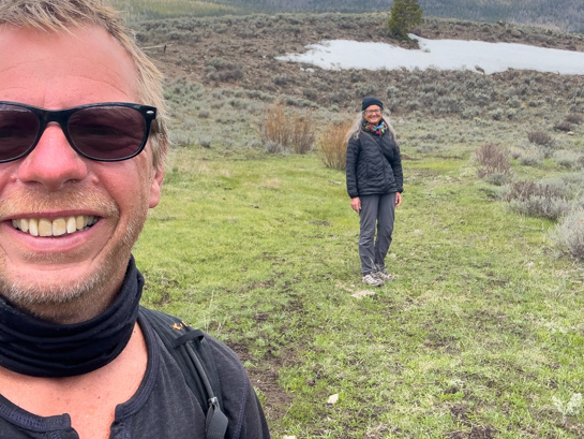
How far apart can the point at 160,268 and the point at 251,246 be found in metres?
1.49

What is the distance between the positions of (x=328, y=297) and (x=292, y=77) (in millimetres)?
24033

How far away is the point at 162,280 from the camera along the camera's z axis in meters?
5.67

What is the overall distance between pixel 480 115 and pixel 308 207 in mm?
19570

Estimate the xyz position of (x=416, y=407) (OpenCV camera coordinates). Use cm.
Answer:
(82, 121, 378)

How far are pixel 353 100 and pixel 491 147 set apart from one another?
44.0 ft

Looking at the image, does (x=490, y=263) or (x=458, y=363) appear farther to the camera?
(x=490, y=263)

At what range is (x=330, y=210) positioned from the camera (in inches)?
367

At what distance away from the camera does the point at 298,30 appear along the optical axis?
129 feet

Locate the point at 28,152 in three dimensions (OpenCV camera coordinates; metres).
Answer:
(-0.53, -0.14, 1.11)

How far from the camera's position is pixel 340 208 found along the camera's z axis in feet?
31.2

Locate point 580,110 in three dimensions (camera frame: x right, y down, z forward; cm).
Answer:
(1416, -539, 2612)

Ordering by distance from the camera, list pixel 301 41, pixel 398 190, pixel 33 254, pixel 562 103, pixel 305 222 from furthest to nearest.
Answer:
pixel 301 41 > pixel 562 103 > pixel 305 222 > pixel 398 190 > pixel 33 254

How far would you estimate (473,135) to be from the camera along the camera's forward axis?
20288 millimetres

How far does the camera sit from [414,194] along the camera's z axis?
10566mm

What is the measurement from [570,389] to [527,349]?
60cm

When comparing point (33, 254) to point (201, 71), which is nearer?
point (33, 254)

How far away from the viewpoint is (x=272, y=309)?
5.32m

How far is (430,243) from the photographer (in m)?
7.59

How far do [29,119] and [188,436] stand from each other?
0.71 m

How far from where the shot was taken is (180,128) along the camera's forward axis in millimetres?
16069

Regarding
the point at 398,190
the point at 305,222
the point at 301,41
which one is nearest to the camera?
the point at 398,190

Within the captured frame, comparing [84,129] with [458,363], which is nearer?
[84,129]
